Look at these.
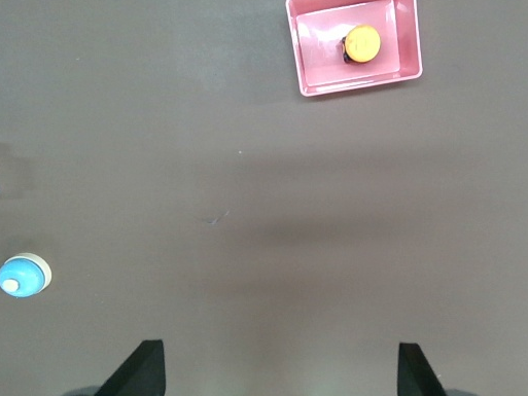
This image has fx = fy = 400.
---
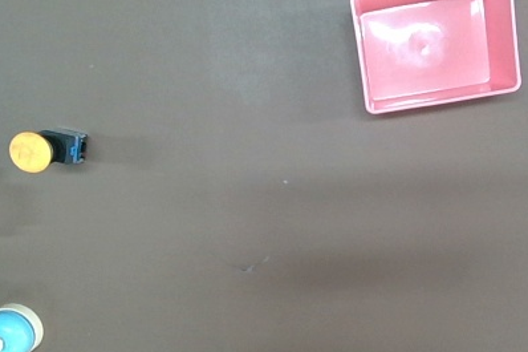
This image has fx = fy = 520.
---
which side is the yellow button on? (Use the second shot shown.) left
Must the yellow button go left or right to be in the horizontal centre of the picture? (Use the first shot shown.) left
